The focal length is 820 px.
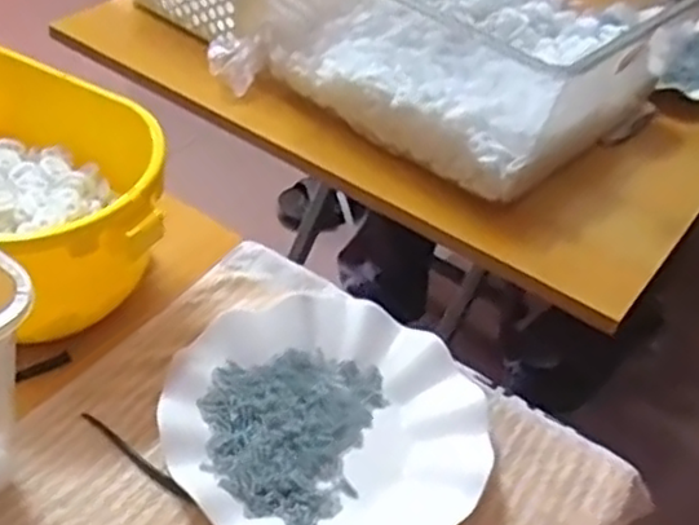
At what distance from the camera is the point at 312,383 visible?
49.5cm

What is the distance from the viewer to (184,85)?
74.7cm

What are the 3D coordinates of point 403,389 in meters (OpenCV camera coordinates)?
(0.033, 0.078, 0.503)

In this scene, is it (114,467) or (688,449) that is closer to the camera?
(114,467)

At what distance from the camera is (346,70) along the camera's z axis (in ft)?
2.31

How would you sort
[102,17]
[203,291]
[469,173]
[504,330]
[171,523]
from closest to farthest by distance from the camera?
[171,523], [203,291], [469,173], [102,17], [504,330]

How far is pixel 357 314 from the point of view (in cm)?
52.9

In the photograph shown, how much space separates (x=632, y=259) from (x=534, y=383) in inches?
23.21

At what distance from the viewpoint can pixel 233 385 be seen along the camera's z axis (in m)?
0.47

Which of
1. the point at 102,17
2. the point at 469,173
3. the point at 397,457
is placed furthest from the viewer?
the point at 102,17

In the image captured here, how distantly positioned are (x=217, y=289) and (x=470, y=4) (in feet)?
1.43

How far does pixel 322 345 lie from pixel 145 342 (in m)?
0.12

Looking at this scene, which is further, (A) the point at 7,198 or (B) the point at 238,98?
(B) the point at 238,98

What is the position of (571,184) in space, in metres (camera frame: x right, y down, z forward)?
(0.194, -0.068, 0.759)

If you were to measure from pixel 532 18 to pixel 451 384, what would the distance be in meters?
0.47

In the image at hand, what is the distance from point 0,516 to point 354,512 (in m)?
0.19

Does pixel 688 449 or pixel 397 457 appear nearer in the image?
pixel 397 457

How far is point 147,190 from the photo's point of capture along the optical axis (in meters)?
0.48

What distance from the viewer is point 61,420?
1.518 feet

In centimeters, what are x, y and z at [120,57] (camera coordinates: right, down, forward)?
(-21.8, -19.5, 78.3)

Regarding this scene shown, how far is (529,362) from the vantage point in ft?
4.46

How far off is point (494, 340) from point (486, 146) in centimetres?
75.3

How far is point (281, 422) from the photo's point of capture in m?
0.46
